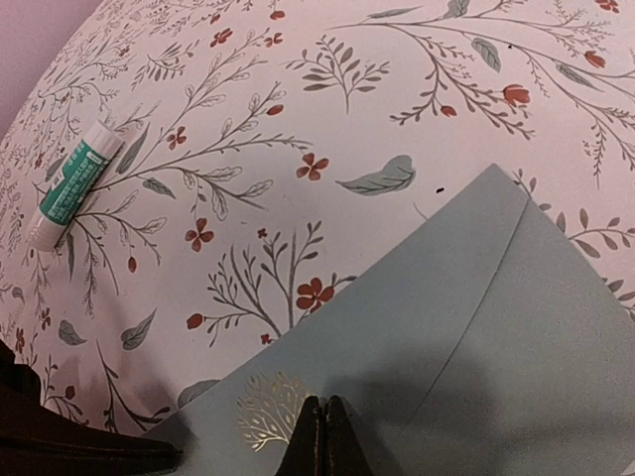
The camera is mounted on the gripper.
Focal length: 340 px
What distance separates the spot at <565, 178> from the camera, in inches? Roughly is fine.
4 in
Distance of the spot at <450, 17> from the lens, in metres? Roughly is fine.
0.13 m
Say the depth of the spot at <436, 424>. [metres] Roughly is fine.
0.08 m
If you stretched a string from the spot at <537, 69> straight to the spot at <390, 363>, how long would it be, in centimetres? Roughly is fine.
13 cm
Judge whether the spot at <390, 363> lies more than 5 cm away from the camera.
Yes
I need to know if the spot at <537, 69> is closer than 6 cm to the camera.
No
